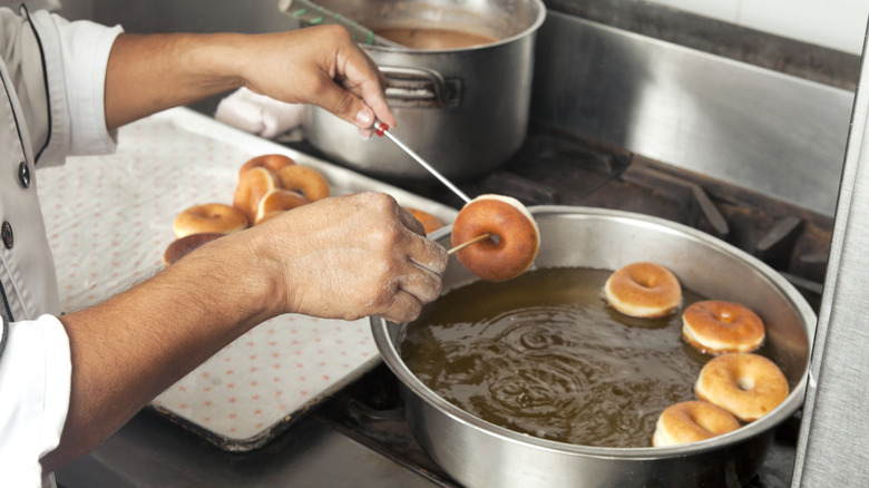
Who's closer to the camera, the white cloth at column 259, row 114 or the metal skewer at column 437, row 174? The metal skewer
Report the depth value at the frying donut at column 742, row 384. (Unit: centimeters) ~125.2 centimeters
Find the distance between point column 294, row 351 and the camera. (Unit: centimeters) ~136.4 centimeters
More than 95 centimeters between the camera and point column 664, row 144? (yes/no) Yes
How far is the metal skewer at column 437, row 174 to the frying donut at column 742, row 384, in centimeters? ~35.5 centimeters
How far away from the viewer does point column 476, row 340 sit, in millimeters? ~1318 millimeters
